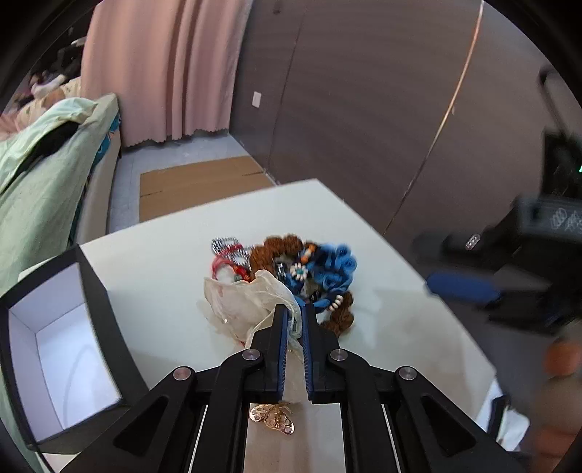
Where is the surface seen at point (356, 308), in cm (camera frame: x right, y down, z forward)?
(5.6, 4.9, 18.9)

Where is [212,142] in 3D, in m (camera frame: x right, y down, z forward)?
(-0.556, -0.766, 1.349)

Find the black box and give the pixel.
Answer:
[54, 357]

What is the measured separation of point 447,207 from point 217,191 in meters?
0.927

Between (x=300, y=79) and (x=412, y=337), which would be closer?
(x=412, y=337)

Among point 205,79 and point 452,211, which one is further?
point 205,79

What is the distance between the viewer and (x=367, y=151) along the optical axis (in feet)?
1.994

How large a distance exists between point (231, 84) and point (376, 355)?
5.346ft

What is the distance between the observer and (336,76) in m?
0.586

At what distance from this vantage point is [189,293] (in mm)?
167

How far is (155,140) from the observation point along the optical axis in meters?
1.154

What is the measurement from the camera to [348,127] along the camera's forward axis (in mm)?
635

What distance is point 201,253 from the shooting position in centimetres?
19.5

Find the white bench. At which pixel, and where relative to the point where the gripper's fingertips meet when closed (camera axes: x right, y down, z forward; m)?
[163,262], offset (-0.116, -0.026, 0.048)

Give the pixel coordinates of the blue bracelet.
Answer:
(335, 269)

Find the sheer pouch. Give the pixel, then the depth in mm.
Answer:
[247, 298], 133 mm

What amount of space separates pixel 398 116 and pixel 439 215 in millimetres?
290

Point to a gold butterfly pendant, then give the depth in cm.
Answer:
[273, 416], 11.6 cm

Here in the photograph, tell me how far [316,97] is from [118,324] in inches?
34.98

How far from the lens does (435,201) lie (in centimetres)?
47.6

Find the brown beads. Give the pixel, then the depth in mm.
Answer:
(280,247), 180 mm

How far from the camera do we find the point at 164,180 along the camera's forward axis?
0.974 metres

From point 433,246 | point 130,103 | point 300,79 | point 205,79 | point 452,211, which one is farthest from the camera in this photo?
point 205,79
